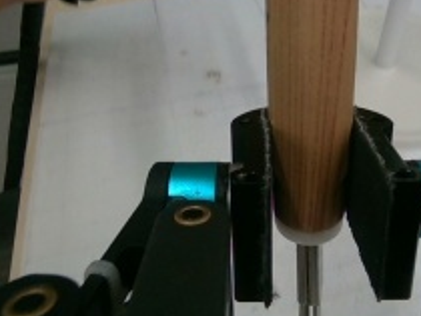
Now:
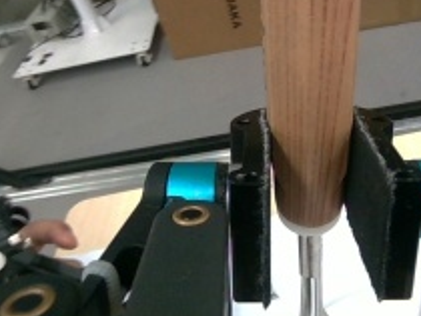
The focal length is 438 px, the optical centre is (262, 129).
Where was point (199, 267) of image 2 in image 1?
on the gripper
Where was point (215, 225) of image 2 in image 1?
on the gripper
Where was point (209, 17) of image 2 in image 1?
out of view
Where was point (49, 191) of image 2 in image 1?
out of view
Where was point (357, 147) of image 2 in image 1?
on the gripper
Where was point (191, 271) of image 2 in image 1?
on the gripper
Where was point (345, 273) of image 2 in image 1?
hidden
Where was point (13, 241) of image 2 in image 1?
out of view
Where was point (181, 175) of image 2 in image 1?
on the gripper
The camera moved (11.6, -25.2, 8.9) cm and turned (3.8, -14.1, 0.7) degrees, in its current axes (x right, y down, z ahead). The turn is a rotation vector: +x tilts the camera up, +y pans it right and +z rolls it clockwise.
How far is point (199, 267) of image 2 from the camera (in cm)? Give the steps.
Match in image 1: it moves with the camera, so can't triangulate
Depth by eye ≈ 5.8 cm
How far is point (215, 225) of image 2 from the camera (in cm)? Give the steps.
Match in image 1: it moves with the camera, so can't triangulate
Depth by eye ≈ 6.7 cm
